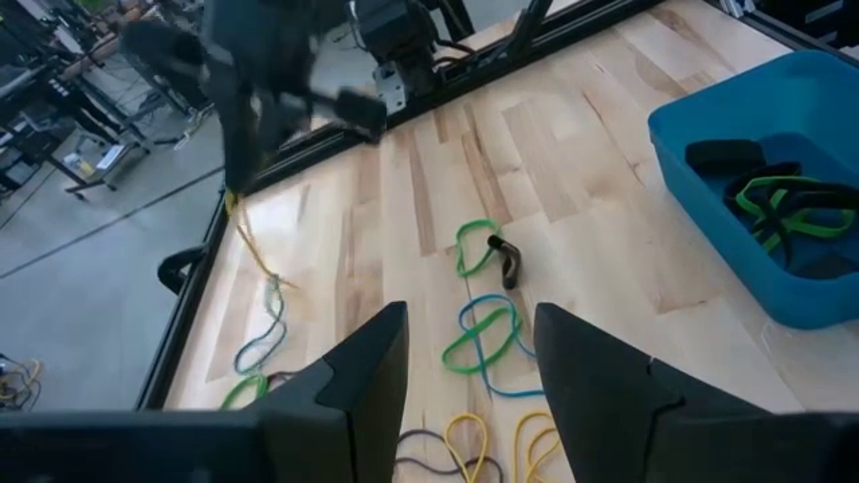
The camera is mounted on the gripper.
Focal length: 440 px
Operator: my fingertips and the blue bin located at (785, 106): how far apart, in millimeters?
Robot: About 386 mm.
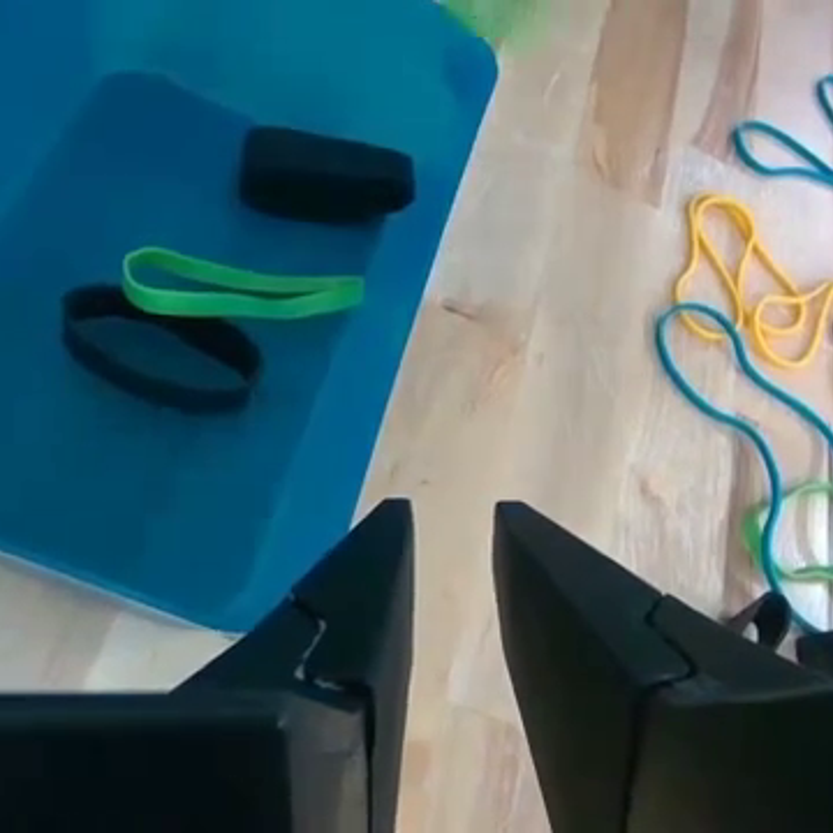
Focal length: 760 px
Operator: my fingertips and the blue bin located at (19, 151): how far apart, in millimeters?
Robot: About 192 mm.
